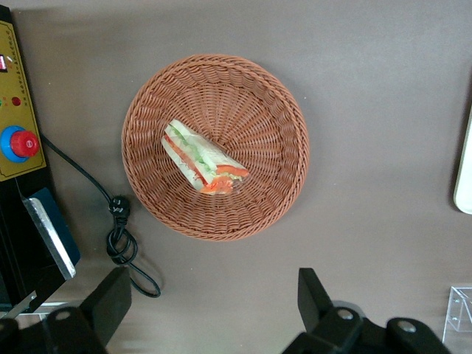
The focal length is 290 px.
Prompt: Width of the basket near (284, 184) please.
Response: ~29.1 cm

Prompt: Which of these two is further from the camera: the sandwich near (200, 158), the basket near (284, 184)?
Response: the basket

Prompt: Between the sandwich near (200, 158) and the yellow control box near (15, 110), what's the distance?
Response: ~30.6 cm

